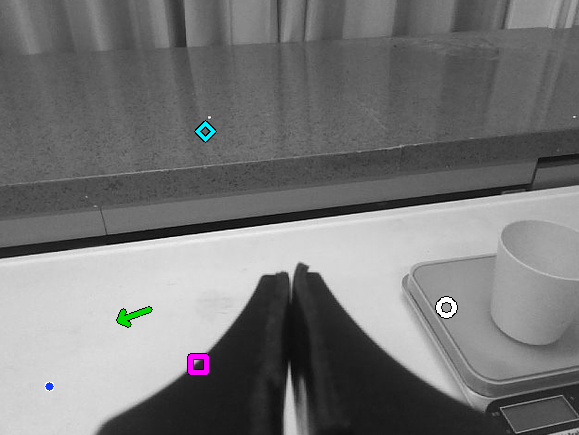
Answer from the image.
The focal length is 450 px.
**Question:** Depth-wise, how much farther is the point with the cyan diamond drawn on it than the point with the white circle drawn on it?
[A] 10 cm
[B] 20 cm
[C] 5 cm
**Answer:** [B]

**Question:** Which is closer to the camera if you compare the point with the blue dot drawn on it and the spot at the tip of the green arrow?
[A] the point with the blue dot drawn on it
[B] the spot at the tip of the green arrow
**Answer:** [A]

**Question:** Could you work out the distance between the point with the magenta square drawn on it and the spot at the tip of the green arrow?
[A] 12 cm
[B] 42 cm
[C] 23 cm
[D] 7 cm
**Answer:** [B]

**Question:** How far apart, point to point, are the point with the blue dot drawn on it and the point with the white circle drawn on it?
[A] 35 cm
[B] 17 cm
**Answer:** [A]

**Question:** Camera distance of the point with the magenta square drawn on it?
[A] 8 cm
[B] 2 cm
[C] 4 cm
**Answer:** [A]

